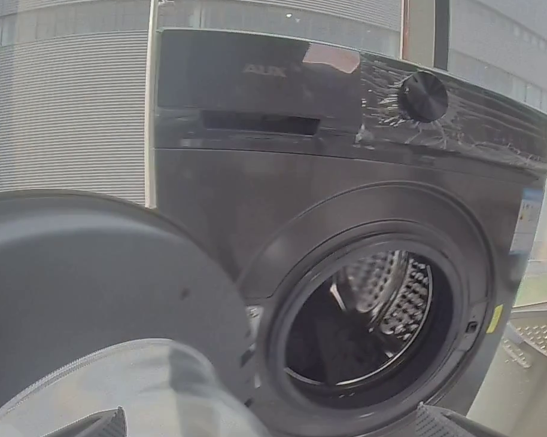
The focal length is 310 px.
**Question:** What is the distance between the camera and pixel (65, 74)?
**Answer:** 0.787 meters

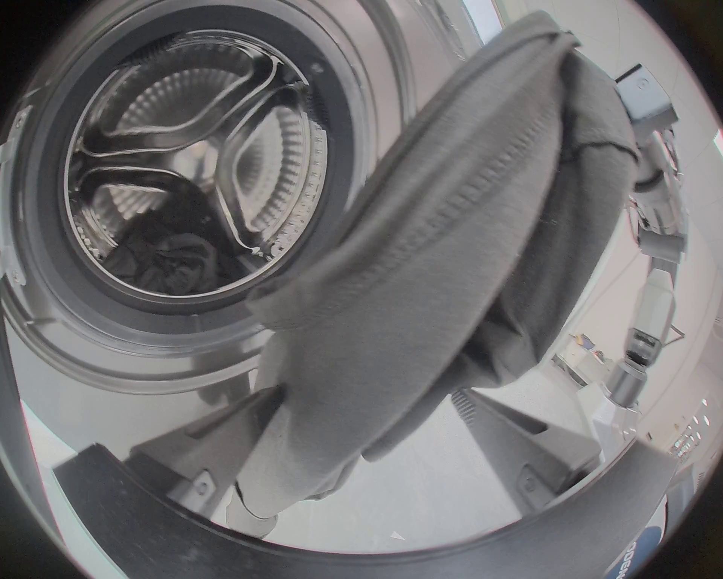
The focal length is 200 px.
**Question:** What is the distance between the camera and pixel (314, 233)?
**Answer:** 0.245 meters

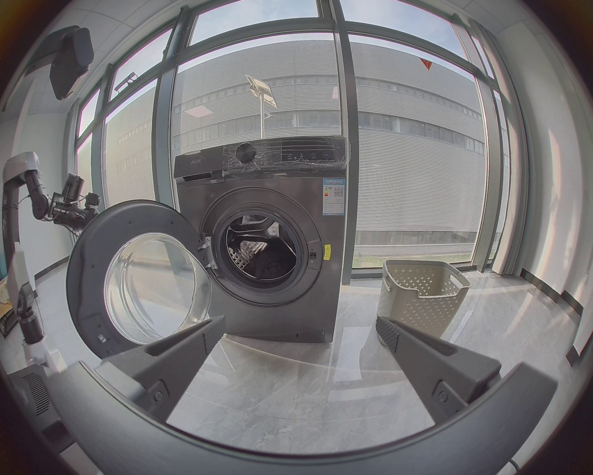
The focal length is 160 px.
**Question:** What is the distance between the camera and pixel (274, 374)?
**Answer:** 0.514 meters

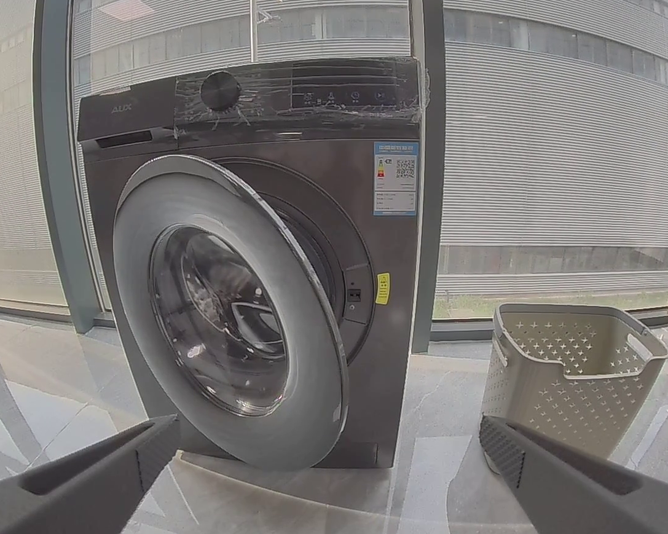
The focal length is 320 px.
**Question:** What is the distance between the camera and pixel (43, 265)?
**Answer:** 1.246 meters

